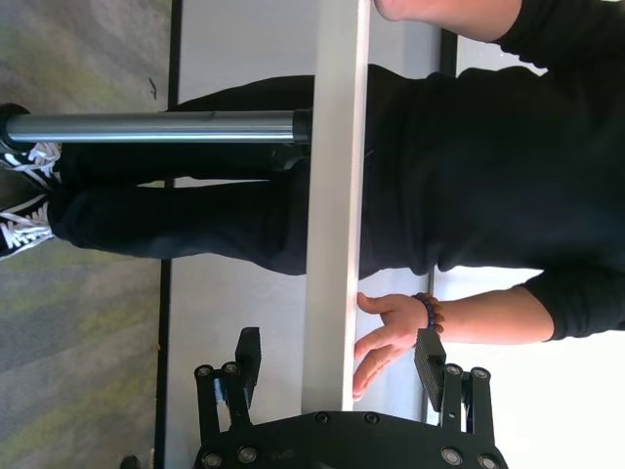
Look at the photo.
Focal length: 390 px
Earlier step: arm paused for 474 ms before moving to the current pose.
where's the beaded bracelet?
It's on the person's wrist, next to their open hand.

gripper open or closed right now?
Open, jaws apart

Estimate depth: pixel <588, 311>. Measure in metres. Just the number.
0.535

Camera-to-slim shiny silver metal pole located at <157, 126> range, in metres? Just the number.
0.352

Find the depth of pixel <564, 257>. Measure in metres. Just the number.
0.573

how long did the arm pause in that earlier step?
474 ms

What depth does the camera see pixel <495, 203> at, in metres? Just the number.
0.557

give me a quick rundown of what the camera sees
The view is sideways, with a person in black clothes standing behind a white table with a metal leg. Black gripper jaws are at the edge of the frame. There's a patterned grey and green carpet and a pale wall behind.

